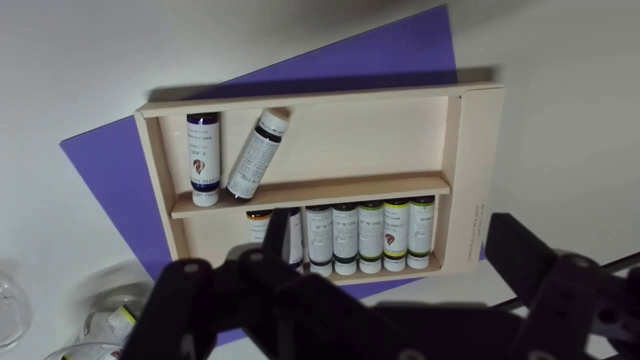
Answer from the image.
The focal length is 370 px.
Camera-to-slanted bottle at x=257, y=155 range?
approx. 0.297 m
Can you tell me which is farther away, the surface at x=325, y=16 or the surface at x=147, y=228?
the surface at x=147, y=228
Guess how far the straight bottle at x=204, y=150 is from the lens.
approx. 0.286 m
